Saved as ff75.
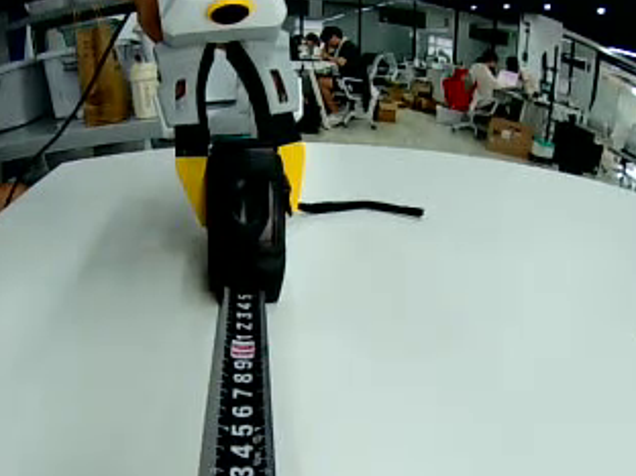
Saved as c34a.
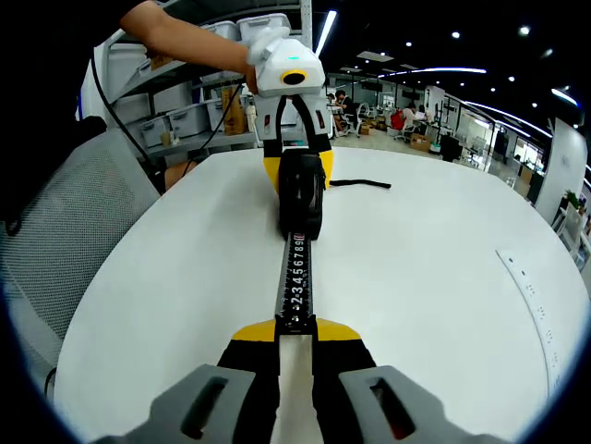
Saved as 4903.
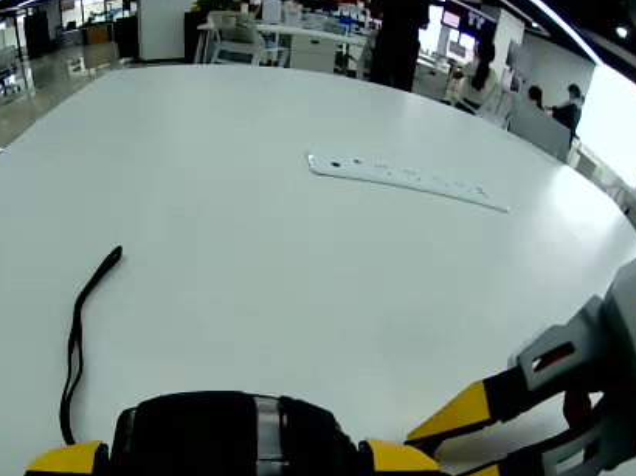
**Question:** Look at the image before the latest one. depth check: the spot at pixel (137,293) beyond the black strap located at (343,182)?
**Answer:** no

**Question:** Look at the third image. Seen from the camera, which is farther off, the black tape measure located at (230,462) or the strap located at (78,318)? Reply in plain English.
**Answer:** I'd go with the strap.

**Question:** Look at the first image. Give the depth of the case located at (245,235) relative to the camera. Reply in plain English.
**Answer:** Somewhere near 22.5 cm.

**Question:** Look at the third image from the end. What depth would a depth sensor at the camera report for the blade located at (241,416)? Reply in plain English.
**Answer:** Depth: 14.9 cm.

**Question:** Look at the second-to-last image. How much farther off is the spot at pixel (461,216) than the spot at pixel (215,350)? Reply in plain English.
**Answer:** Something like 12.8 cm.

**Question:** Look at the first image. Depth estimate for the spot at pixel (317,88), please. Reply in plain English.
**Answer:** 398.6 cm or so.

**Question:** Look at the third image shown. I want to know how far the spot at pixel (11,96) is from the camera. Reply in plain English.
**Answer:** Close to 268.5 cm.

